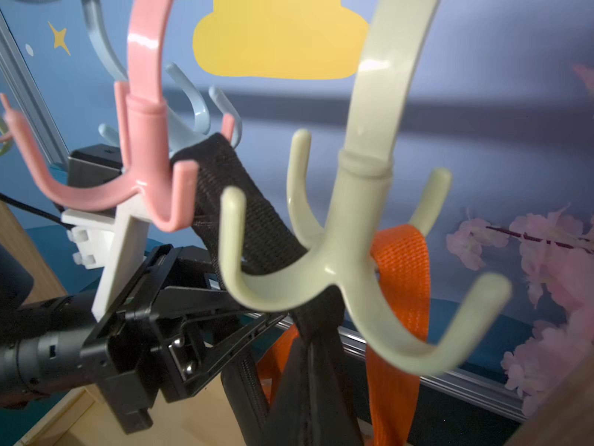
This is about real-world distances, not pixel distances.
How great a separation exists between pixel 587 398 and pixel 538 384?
25.2cm

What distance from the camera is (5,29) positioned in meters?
0.502

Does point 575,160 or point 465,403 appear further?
point 465,403

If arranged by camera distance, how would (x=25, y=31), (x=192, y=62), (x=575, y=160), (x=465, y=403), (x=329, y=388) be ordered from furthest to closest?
(x=25, y=31)
(x=465, y=403)
(x=192, y=62)
(x=575, y=160)
(x=329, y=388)

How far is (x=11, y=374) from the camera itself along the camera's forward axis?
15.9 centimetres

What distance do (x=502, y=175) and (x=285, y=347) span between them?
0.305m

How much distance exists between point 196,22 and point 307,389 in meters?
0.439

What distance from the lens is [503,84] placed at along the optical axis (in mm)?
251

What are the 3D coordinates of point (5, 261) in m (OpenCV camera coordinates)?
(-0.170, 0.021, 0.149)

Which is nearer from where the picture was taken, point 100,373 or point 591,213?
point 100,373

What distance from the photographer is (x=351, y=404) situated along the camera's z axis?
0.313 ft

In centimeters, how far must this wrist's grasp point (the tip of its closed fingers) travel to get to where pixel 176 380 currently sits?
10.6

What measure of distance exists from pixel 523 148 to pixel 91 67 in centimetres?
70.3

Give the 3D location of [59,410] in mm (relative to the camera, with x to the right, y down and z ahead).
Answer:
(-389, 286, 426)

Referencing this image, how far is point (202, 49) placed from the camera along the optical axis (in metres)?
0.362

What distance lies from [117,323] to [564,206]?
43.2cm

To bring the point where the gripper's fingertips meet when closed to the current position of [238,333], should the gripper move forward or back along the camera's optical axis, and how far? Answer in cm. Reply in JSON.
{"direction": "forward", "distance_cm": 7.7}

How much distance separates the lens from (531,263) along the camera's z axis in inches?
9.49

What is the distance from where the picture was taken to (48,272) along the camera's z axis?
0.343 meters

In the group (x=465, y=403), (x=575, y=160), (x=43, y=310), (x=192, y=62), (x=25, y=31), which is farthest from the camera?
(x=25, y=31)

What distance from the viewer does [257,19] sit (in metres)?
0.314

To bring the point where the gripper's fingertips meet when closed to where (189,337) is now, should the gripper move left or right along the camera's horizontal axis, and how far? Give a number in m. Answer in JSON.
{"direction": "left", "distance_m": 0.072}

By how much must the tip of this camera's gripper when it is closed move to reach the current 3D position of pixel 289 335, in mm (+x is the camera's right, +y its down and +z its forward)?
(-11, 20, 67)

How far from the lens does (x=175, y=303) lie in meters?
0.150

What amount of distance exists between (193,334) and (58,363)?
84mm

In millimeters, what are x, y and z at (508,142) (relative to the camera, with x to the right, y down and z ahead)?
(235, -83, 272)

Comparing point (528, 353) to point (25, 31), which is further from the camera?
point (25, 31)
